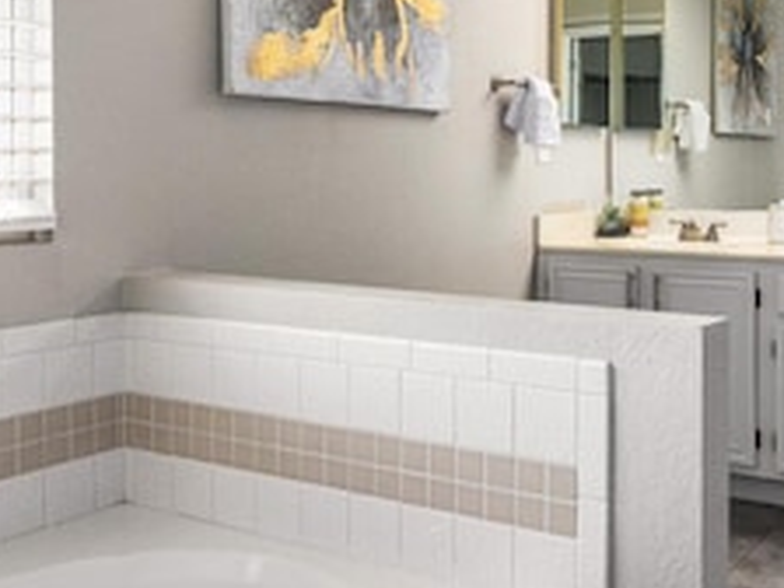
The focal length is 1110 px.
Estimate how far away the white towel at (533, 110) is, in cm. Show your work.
Endpoints: (534, 75), (534, 151)
Real size ≈ 24.0 cm
Size in the image = 151 − 75 = 76 px
Depth = focal length × real size / size in the image = 1110 × 24.0 / 76 = 350.5 cm
